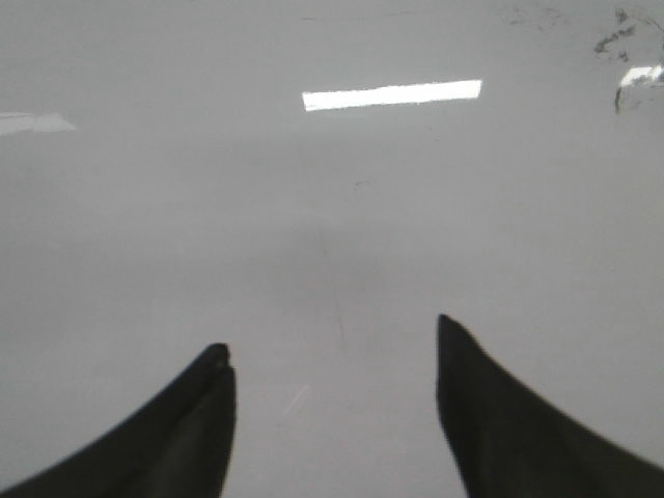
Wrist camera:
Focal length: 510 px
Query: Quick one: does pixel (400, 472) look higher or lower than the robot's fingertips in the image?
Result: In the image, pixel (400, 472) appears lower than the robot's fingertips.
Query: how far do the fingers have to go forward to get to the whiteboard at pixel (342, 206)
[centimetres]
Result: The gripper's remaining advance to be level with the whiteboard at pixel (342, 206) is 21.2 centimetres.
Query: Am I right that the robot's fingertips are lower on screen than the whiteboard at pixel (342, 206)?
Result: Yes.
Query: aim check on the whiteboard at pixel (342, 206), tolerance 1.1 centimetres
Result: No.
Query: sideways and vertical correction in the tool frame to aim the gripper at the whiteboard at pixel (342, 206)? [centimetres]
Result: Aligning the claw with the whiteboard at pixel (342, 206) in the gripper's frame takes 0.4 centimetres right and 2.5 centimetres down.
